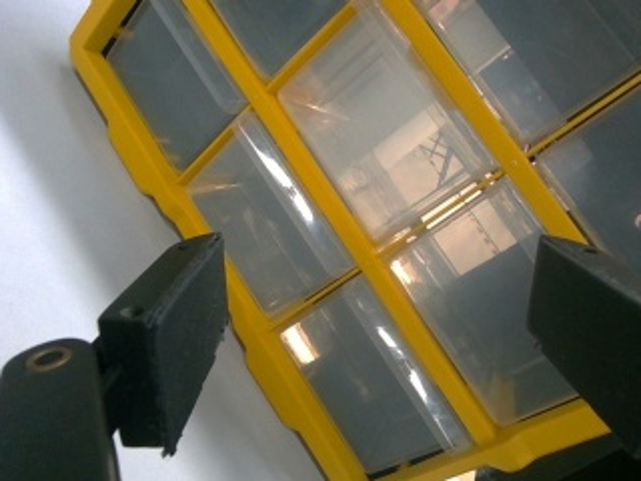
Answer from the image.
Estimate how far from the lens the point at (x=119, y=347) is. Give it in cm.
Roughly 6.8 cm.

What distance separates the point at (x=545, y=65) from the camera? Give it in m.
The camera is 0.203 m from the point at (x=545, y=65).

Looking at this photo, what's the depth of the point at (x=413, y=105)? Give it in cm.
Approximately 23.0 cm.

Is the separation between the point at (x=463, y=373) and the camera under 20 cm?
No.

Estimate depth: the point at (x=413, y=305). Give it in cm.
The depth is 24.9 cm.

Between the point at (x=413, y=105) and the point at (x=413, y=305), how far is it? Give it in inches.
Around 4.4 in.

